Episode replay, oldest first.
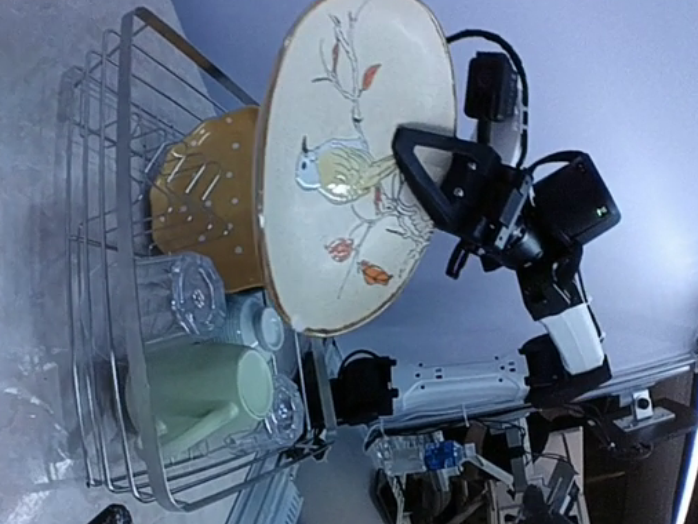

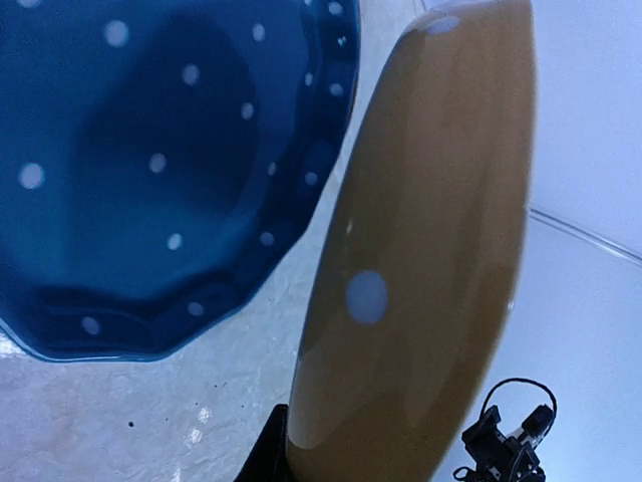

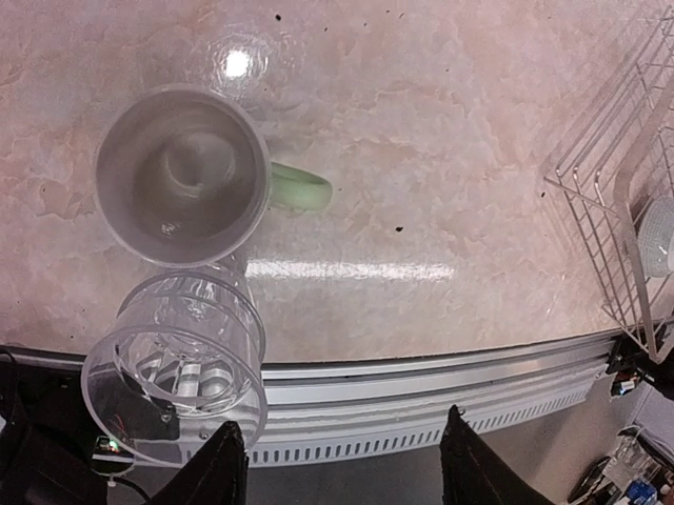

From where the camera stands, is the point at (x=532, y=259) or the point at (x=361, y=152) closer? point at (x=361, y=152)
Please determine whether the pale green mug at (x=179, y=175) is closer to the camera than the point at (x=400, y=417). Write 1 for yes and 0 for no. 1
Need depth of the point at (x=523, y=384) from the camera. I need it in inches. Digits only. 16.0
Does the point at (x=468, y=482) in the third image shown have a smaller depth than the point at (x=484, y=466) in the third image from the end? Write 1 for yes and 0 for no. 1
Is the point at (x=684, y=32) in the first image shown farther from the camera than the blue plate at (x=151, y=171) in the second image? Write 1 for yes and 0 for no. 1
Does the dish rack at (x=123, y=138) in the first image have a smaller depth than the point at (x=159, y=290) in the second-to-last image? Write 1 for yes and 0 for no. 0
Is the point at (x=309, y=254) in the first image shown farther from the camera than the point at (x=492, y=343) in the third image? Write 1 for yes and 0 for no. 0
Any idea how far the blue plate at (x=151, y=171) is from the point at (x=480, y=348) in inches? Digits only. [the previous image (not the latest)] 4.3
